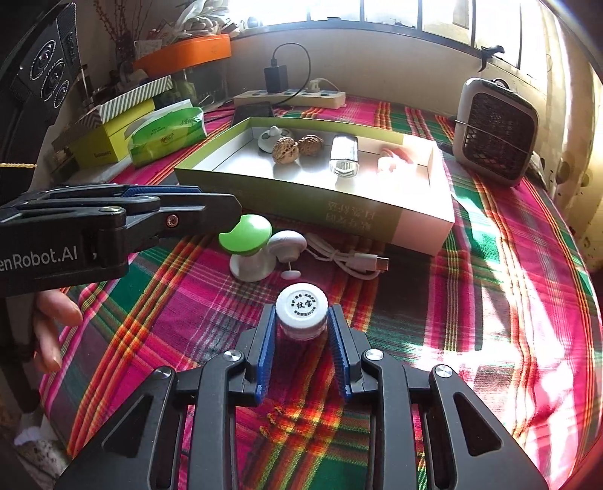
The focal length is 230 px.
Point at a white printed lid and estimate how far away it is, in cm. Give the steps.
Position in the image: (302, 305)
Edge pixels: (301, 282), (301, 340)
Span in the image = 340 - 282 = 58 px
Physical span ≈ 3.0 cm
Distance = focal length × physical span / span in the image = 230 × 3.0 / 58 = 11.9 cm
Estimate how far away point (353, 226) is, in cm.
16.3
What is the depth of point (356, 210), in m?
0.15
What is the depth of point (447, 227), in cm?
13.0
